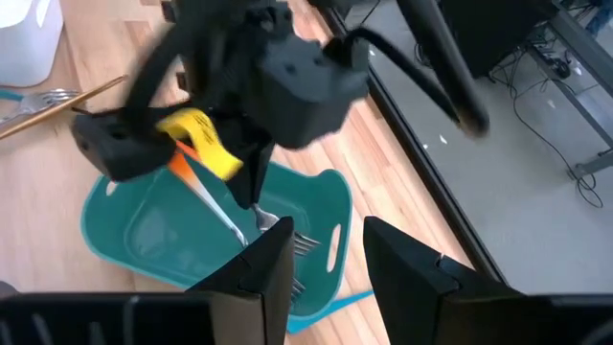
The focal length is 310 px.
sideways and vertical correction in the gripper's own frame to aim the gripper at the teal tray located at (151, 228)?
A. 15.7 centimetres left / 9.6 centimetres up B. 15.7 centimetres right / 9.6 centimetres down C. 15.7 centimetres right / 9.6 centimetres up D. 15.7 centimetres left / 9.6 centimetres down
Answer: D.
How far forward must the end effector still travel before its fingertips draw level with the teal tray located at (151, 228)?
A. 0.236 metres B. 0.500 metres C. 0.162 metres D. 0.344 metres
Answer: C.
